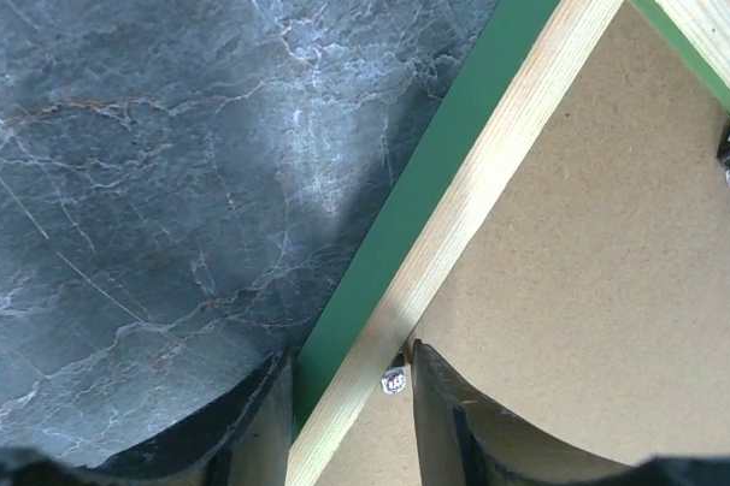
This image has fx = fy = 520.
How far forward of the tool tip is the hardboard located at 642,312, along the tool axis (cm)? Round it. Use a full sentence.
Along where the gripper points, the separation between its tips and the hardboard located at 642,312 is 4 cm.
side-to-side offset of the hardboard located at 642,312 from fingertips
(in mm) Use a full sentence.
The arm's lateral step to align the jaws with the hardboard located at 642,312 is 109 mm to the right.
